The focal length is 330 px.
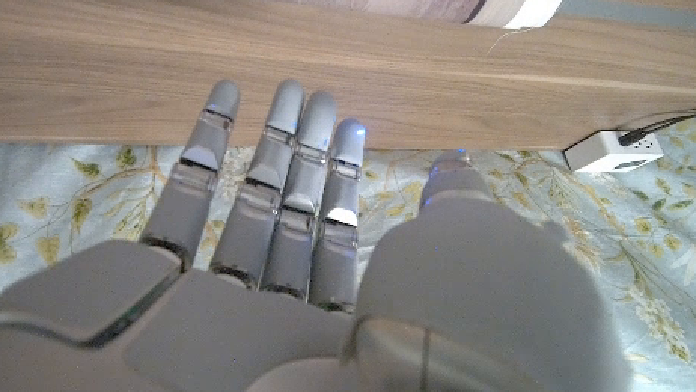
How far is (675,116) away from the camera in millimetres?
653

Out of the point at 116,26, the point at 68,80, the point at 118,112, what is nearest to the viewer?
the point at 116,26

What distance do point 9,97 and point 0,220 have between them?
0.484ft

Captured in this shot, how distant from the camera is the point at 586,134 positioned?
65.6 cm

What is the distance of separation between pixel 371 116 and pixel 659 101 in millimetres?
474

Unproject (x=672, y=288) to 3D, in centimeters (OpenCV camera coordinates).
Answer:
(51.8, 14.1, 58.8)

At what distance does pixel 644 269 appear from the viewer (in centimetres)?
59.3

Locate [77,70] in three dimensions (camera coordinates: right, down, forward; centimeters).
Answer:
(-27.3, -11.7, 31.8)

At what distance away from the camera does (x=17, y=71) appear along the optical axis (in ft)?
0.999

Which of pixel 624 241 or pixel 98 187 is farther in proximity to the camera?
pixel 624 241

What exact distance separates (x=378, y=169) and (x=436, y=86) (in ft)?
0.441

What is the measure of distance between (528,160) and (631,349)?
30.9 cm

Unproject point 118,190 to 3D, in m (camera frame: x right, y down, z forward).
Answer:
(-0.309, -0.006, 0.421)

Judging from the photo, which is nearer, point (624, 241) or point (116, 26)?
point (116, 26)

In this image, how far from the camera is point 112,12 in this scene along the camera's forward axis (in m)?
0.277

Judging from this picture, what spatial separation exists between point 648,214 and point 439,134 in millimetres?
447

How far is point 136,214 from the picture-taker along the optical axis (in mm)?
418

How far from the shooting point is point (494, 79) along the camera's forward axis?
18.16 inches

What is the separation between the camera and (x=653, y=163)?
73.2 cm

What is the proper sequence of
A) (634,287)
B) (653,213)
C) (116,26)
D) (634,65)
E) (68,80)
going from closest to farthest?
(116,26) → (68,80) → (634,65) → (634,287) → (653,213)

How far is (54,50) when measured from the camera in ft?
0.970

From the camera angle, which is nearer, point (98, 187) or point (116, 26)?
point (116, 26)

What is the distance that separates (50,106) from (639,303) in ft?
2.692
